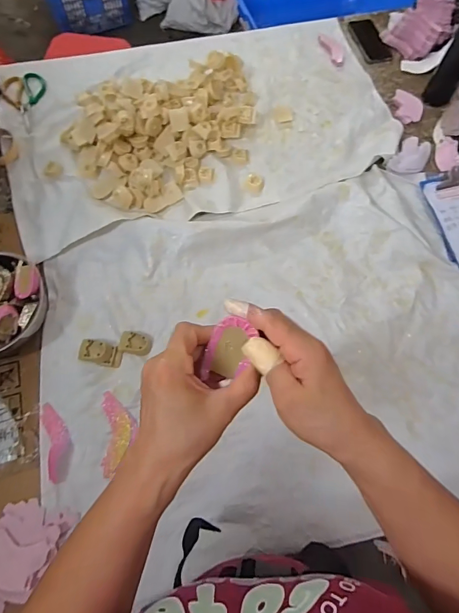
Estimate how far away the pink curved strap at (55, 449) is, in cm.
65.1
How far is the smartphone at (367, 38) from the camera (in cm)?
106.7
